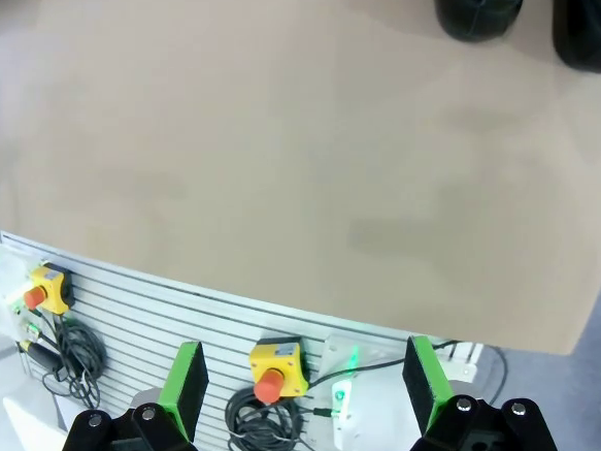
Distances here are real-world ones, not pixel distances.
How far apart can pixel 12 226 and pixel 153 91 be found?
35.0 cm

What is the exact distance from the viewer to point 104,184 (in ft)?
1.337

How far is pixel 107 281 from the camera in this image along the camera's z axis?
2.046 ft

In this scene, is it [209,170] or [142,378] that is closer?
[209,170]

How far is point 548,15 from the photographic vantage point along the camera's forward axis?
0.257m

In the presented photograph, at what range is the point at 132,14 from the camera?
1.126 ft

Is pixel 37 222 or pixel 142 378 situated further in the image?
pixel 142 378

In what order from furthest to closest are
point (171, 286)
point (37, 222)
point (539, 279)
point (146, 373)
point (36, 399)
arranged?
point (36, 399) → point (146, 373) → point (171, 286) → point (37, 222) → point (539, 279)

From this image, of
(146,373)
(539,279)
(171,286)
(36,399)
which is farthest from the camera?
(36,399)

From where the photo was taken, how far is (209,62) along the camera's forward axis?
0.342 meters

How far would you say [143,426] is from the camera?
0.082 meters

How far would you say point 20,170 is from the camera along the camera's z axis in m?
0.438

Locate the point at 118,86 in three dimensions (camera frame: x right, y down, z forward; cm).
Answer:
(-20.6, -15.9, 37.0)

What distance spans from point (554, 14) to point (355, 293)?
34.8cm

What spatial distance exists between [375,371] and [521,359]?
3.649ft

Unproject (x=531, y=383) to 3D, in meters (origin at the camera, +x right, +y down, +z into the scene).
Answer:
(0.974, 0.652, 1.264)

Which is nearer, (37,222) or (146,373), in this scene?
(37,222)

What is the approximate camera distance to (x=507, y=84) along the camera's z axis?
0.946 ft

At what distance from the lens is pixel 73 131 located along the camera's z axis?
1.307ft

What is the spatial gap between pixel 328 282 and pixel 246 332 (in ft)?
0.845

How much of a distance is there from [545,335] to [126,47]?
566 millimetres

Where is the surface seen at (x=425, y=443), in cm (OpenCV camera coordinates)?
(3.2, 5.5, 8.0)

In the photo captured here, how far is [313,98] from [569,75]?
9.88 inches
